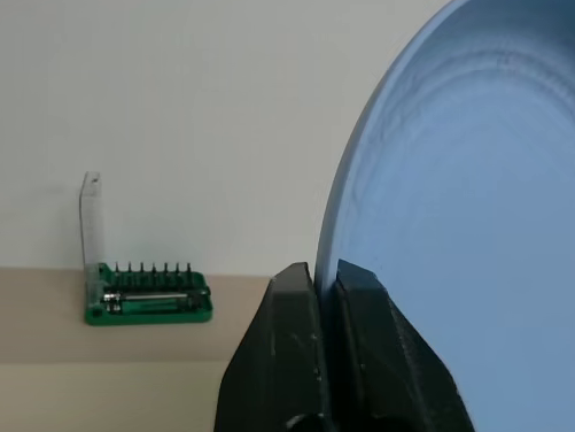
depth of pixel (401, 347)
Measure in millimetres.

68

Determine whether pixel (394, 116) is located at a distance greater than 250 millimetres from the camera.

no

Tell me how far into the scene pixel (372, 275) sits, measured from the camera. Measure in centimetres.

8.3

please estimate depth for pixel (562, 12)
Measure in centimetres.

14.0

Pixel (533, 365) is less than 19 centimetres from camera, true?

yes

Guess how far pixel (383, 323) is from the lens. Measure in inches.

2.8

